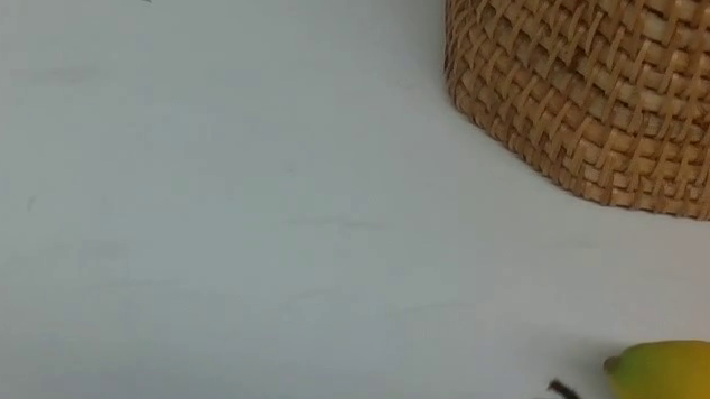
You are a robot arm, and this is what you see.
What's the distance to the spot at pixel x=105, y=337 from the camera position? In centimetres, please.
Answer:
24.1
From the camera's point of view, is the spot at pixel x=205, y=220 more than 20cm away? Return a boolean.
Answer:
true
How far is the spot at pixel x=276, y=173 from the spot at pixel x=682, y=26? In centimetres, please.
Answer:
11.6
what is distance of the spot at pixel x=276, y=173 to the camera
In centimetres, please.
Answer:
29.4
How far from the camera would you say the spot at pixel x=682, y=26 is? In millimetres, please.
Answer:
273
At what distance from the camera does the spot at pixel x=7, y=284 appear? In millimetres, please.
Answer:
247
